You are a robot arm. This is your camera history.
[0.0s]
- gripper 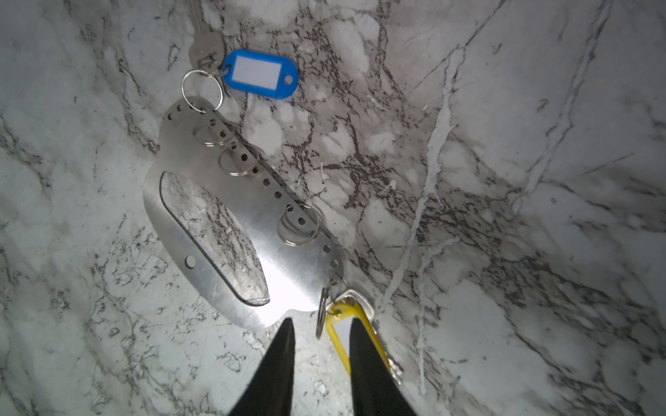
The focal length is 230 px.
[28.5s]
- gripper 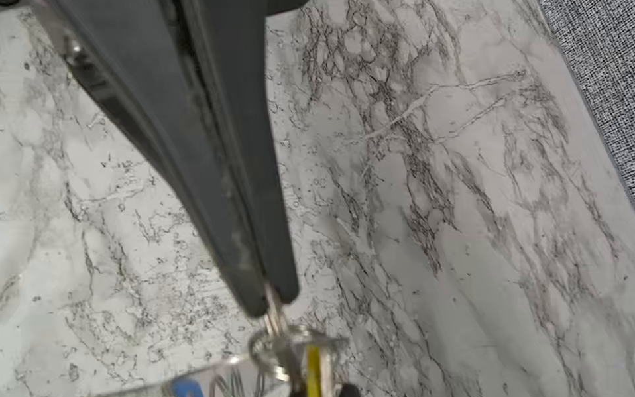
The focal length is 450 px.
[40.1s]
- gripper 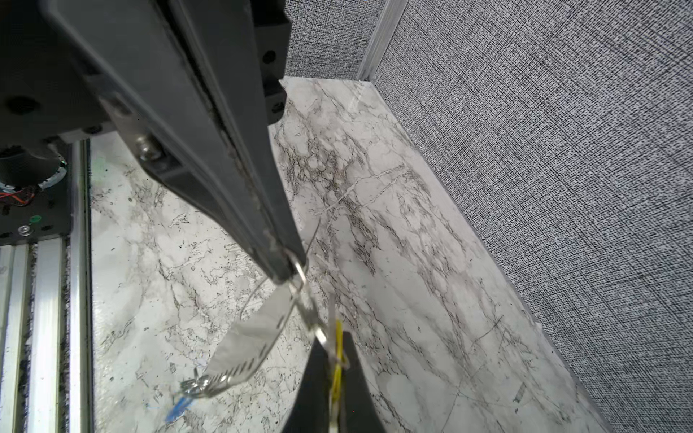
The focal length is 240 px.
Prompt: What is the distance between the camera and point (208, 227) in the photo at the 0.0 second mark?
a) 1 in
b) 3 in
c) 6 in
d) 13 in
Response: c

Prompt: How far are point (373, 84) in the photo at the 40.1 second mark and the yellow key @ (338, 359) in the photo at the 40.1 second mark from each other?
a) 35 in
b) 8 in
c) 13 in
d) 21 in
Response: a

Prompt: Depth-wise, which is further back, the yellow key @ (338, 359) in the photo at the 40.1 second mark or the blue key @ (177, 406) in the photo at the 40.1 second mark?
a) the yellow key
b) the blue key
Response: b

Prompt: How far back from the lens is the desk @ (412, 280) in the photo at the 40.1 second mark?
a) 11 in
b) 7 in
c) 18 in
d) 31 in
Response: c

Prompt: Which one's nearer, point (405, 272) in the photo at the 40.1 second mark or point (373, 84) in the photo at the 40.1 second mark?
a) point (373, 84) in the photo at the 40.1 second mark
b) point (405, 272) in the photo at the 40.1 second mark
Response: b

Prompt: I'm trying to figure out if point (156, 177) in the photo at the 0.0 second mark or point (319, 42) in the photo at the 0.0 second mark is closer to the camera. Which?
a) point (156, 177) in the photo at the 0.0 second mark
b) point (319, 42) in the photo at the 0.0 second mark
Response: b

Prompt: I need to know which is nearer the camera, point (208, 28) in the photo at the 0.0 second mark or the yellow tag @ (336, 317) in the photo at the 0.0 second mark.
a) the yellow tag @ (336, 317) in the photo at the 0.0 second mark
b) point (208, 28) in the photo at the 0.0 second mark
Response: a

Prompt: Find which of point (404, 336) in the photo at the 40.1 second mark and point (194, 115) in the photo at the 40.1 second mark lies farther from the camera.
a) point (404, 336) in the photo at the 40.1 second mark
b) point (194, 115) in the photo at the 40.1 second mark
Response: a

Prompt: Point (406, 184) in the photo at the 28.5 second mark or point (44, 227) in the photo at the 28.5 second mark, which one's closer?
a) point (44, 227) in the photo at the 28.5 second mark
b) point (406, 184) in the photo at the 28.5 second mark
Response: a

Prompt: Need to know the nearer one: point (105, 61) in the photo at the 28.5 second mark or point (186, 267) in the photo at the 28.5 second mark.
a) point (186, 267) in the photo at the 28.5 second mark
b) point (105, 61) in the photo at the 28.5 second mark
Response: b

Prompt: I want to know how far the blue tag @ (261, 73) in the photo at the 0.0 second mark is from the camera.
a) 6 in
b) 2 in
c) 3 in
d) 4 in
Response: a

